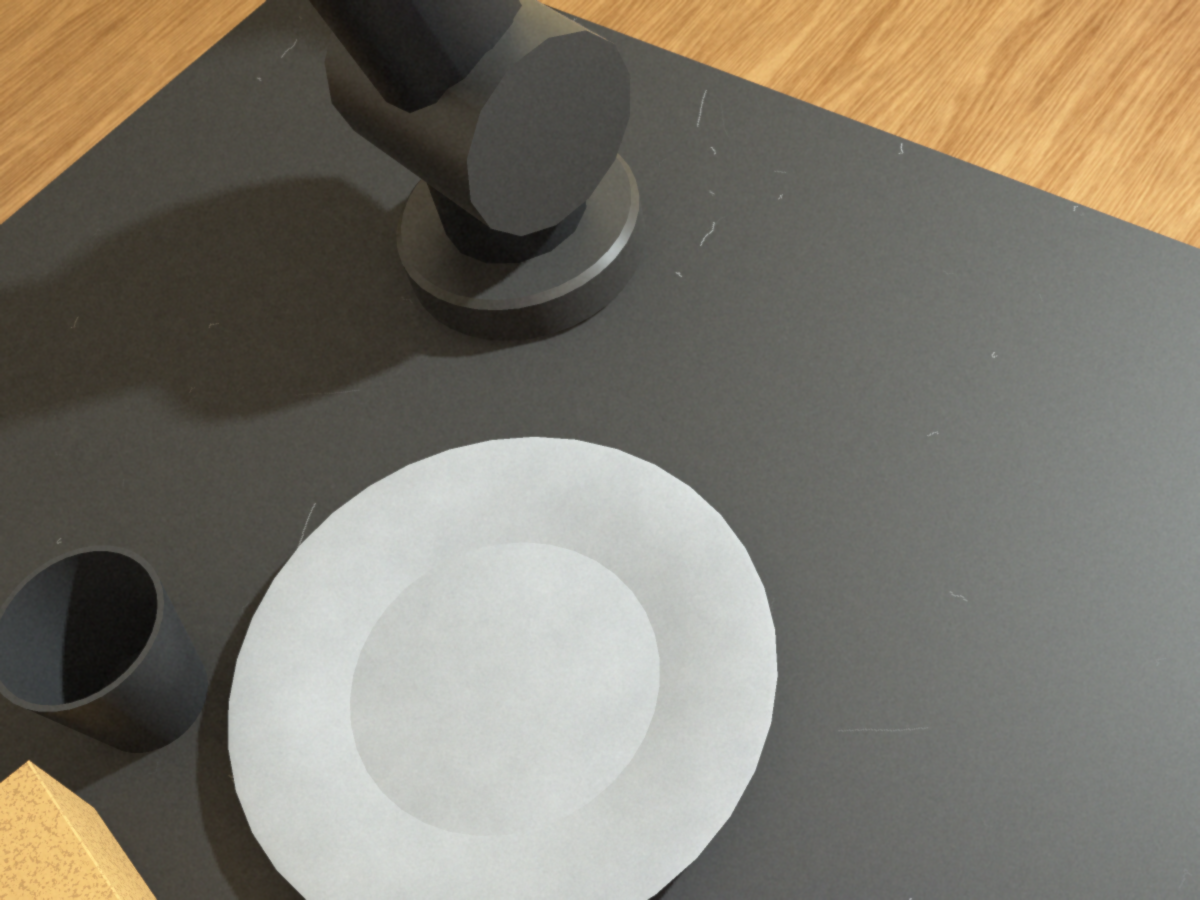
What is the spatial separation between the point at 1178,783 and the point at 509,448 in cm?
35.2

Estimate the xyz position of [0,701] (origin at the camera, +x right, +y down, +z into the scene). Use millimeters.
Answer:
(-308, 129, 696)

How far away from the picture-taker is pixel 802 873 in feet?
1.90

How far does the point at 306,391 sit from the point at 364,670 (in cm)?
18.9

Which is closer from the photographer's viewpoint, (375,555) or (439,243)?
(375,555)

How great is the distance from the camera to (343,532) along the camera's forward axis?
700mm

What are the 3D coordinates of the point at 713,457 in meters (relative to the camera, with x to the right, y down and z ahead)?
(0.059, 0.004, 0.706)

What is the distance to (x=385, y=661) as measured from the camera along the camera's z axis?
66.6cm

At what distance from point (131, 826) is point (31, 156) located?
1.82m

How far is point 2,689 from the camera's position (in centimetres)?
60.4

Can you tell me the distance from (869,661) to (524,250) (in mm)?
295

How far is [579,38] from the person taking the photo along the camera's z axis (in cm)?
65.6

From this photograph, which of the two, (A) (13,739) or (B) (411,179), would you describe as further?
(B) (411,179)

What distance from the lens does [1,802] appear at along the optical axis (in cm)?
59.1

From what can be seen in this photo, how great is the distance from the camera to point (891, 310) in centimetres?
74.1

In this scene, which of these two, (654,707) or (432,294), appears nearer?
(654,707)

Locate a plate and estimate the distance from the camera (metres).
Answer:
(504, 682), 0.649 metres

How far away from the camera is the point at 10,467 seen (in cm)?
78.4
